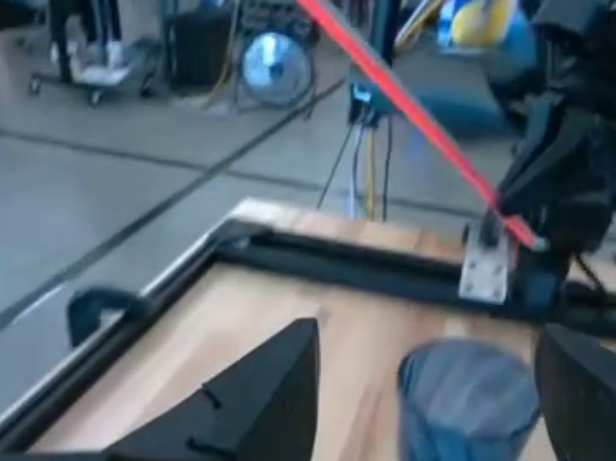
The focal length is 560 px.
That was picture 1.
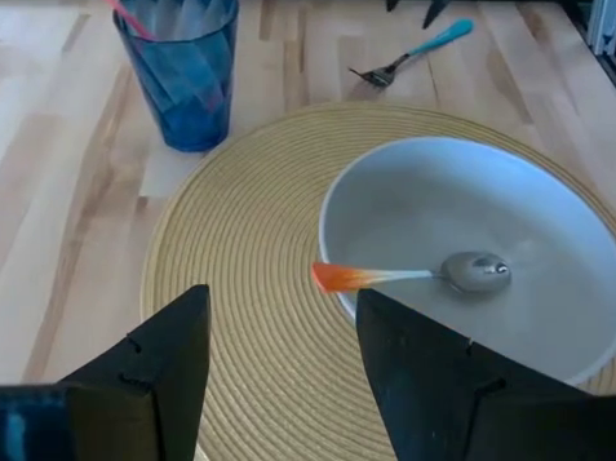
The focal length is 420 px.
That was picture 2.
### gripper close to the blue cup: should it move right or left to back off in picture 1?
left

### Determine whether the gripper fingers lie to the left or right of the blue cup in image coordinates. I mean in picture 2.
right

